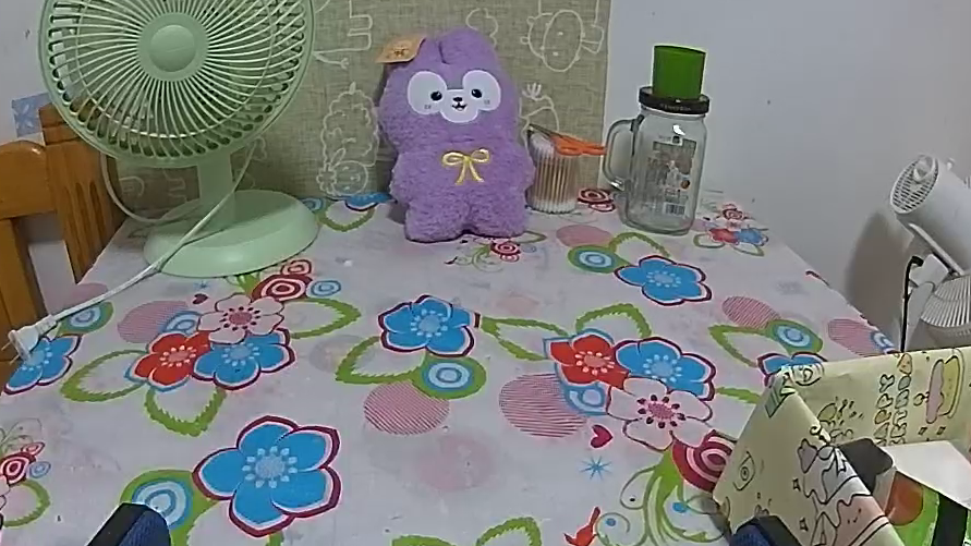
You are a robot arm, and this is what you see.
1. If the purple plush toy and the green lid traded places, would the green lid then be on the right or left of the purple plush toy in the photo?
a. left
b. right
a.
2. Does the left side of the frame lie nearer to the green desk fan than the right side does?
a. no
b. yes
b.
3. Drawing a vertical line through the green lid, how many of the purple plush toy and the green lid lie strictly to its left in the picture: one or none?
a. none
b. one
b.
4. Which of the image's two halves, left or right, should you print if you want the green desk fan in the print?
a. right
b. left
b.
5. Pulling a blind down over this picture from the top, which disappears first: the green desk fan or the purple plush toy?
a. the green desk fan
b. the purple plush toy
a.
